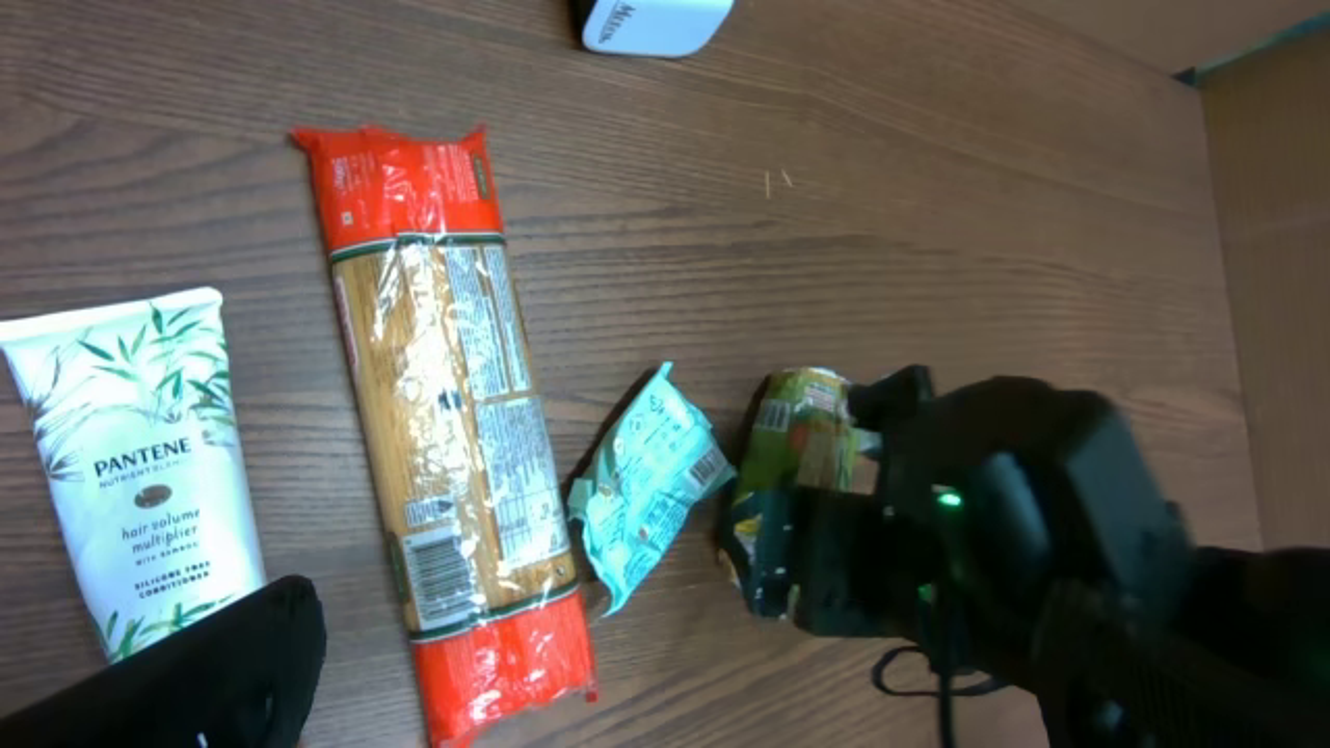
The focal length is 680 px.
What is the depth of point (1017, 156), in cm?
62.3
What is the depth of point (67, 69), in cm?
28.7
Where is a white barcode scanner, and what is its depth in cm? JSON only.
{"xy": [668, 34], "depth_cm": 41.4}
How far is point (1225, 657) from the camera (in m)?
0.200
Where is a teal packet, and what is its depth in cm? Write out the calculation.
Location: (657, 470)
Edges: (594, 450), (681, 525)
Size in the image = √((681 − 594)² + (525 − 450)²) = 115 px
True size ≈ 6.5 cm
Distance = focal length × true size ÷ size in the image = 680 × 6.5 ÷ 115 = 38.4 cm
